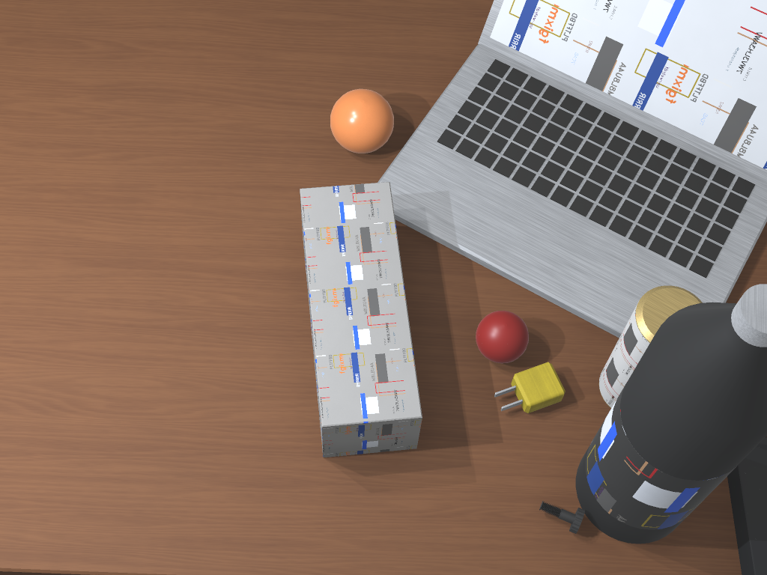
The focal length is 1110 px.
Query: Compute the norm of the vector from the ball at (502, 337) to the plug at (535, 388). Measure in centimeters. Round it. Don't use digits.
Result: Five centimetres
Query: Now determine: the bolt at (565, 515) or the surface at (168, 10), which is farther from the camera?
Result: The surface at (168, 10)
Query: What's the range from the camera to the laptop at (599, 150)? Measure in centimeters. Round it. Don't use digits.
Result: Ninety-nine centimetres
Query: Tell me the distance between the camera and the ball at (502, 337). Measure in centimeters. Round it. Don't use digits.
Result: Eighty-seven centimetres
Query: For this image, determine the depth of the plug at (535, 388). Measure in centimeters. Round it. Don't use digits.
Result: Eighty-eight centimetres
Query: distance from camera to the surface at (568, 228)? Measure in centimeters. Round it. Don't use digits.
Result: Ninety-six centimetres
